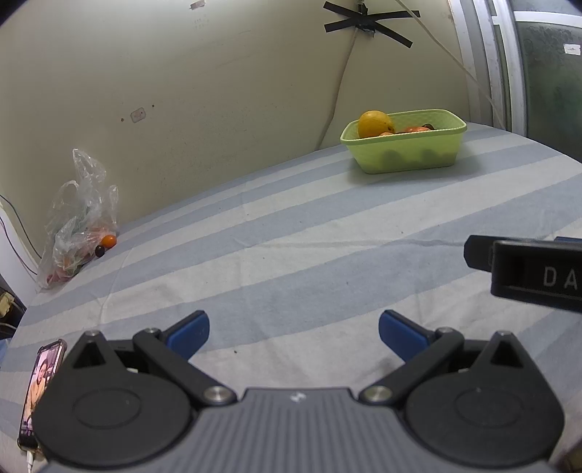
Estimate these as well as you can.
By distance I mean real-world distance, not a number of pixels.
The spot at pixel (219,249) and the spot at pixel (357,337): distance?
The distance is about 19.9 centimeters.
How much extra distance from the camera does the spot at pixel (109,164) have compared with the spot at pixel (309,307)?
Looks like 27.9 centimeters.
Using depth, how far is the spot at pixel (311,184) from the spot at pixel (109,164)?
Best guess: 46.3 centimeters.
Could you tell me how far apart the spot at pixel (295,293) and the spot at pixel (309,307) really are?
~2.0 centimeters
